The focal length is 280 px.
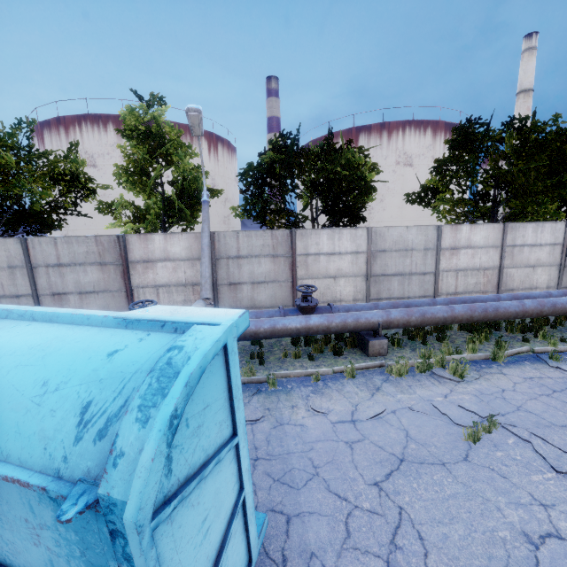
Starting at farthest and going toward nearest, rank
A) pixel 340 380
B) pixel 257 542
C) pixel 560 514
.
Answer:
pixel 340 380 → pixel 560 514 → pixel 257 542

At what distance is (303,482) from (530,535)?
108 inches

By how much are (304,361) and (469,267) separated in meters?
8.32

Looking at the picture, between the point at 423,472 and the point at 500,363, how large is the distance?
16.4 ft

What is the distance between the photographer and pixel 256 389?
21.6 feet

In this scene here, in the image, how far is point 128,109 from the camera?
13883mm

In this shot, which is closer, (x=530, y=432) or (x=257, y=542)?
(x=257, y=542)

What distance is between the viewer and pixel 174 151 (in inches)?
604

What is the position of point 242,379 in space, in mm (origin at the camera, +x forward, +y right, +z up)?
(6918, -1005, -2346)

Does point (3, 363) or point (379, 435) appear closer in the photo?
point (3, 363)

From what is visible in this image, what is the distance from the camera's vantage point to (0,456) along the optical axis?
82.3 inches

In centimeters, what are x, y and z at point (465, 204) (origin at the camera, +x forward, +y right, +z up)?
(1465, 941, 410)

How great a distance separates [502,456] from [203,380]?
5.13 m

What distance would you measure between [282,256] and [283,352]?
3.66 metres

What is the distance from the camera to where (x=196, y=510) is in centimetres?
209

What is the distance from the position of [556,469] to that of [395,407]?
2391 millimetres

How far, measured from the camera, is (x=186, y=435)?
196 cm

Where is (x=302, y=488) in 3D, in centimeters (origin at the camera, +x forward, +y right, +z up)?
(405, 27, -293)

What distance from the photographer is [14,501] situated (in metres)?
2.19

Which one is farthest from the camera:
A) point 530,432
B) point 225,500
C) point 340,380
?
point 340,380

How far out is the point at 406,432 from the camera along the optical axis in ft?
16.7

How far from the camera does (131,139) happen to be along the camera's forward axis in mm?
15109

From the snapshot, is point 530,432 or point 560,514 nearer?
point 560,514
